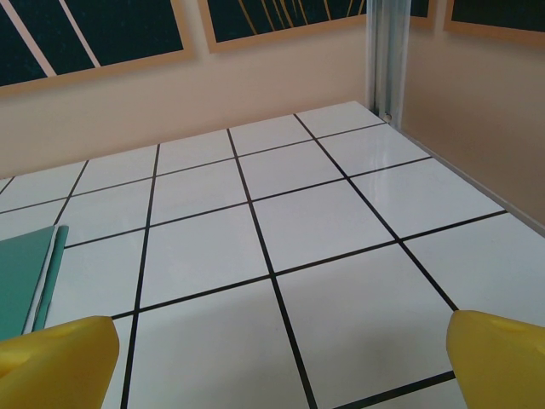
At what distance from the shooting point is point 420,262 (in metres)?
0.238

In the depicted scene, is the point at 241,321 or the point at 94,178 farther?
the point at 94,178

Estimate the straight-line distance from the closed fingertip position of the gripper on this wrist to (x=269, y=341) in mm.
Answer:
120

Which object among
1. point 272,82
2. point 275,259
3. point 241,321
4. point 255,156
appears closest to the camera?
point 241,321

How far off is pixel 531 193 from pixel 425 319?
0.208 m

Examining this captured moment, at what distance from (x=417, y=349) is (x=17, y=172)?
20.84 inches

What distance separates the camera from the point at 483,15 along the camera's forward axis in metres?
0.329

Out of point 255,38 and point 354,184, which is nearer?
point 354,184

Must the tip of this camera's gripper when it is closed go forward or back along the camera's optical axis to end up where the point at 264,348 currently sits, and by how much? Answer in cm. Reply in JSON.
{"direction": "forward", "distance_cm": 10.7}

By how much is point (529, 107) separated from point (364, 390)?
0.289 m

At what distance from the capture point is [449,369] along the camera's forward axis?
0.176 m

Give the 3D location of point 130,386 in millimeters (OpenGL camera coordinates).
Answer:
(-82, -103, -193)

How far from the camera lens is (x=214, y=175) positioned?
38.1 centimetres

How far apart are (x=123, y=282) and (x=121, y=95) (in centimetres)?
28.3

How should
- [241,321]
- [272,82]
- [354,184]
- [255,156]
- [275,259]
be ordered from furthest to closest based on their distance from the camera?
1. [272,82]
2. [255,156]
3. [354,184]
4. [275,259]
5. [241,321]

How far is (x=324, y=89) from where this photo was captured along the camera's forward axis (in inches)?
19.47

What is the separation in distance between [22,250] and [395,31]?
497 mm

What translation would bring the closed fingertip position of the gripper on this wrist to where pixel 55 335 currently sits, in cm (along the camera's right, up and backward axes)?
(-5.3, 0.4, 1.5)

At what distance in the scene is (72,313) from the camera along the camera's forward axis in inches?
9.57

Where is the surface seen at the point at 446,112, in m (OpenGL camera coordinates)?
(0.211, 0.115, -0.405)

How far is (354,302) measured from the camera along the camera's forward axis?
0.218m

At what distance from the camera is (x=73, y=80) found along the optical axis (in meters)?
0.417

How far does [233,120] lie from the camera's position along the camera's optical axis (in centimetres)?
49.0

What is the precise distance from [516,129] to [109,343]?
37.3cm

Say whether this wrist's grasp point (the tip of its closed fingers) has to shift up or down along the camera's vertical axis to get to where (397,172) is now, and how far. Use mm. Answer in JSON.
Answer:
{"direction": "up", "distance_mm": 70}

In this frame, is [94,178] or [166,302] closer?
[166,302]

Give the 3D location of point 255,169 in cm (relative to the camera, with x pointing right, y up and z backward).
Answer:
(-1.8, 4.4, -37.8)
